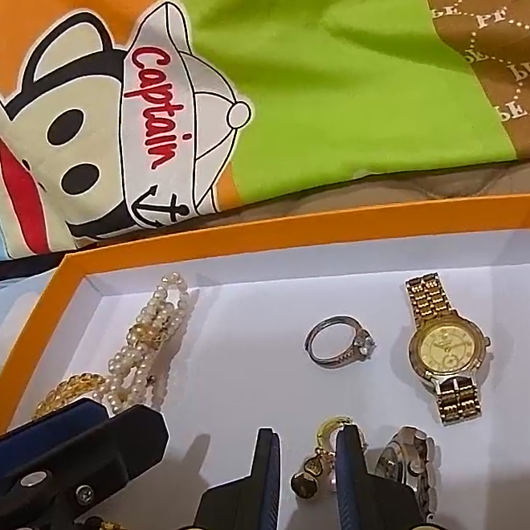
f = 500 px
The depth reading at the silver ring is 16.6 cm.
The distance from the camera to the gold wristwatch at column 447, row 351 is 14.2 cm.
